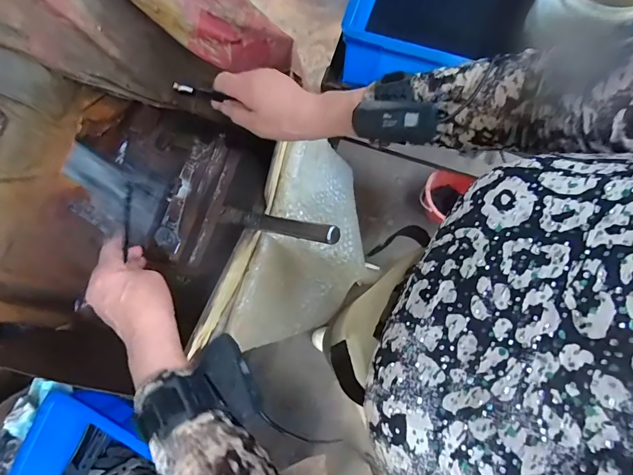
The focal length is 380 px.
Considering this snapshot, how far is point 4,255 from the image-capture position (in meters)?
0.41

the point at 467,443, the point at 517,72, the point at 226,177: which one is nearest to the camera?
the point at 467,443

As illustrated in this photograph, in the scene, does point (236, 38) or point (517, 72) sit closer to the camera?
point (517, 72)

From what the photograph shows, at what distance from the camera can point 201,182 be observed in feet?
1.59

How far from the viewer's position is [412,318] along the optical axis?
0.24m

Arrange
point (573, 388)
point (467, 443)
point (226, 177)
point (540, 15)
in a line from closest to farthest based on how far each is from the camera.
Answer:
point (573, 388)
point (467, 443)
point (226, 177)
point (540, 15)

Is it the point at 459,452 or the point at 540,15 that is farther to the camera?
the point at 540,15

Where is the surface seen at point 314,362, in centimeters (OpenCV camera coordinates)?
(-0.8, 42.0, 127.4)

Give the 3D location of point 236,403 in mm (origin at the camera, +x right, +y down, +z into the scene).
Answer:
(-67, 137, 312)

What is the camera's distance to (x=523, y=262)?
0.21 meters

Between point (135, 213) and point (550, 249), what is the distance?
1.804 feet

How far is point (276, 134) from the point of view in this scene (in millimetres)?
410

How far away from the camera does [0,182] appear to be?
378mm

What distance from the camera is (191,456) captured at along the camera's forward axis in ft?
0.91

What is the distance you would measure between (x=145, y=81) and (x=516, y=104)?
0.45 m

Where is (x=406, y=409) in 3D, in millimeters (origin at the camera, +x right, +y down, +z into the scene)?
(50, 96, 212)

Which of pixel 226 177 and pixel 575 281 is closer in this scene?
pixel 575 281

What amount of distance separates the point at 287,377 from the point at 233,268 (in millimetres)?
909

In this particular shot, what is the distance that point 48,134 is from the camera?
414 mm

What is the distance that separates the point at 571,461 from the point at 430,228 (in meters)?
1.27

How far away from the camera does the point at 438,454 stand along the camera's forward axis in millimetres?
194

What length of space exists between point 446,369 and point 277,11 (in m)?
1.57

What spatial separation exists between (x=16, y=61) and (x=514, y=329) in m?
0.48
